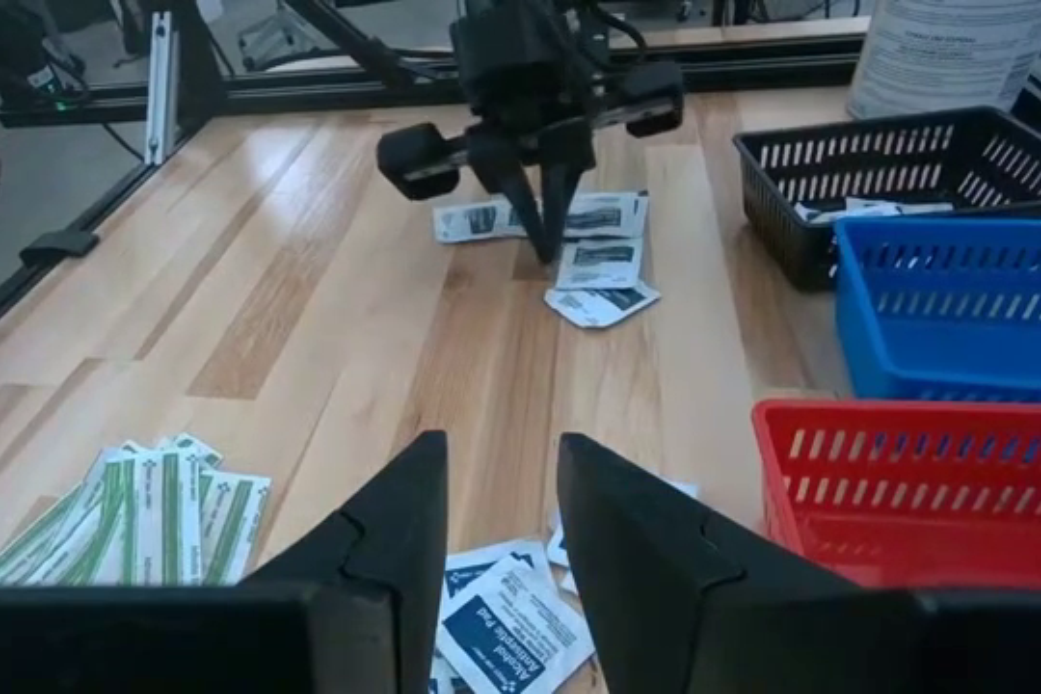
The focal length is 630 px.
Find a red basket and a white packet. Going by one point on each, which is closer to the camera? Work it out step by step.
Red basket: pixel (912, 484), depth ≈ 23.7 cm
White packet: pixel (590, 307), depth ≈ 36.8 cm
Depths: 23.7 < 36.8
Answer: red basket
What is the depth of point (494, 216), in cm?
45.2
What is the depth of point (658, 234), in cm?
41.6
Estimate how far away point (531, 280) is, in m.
0.40
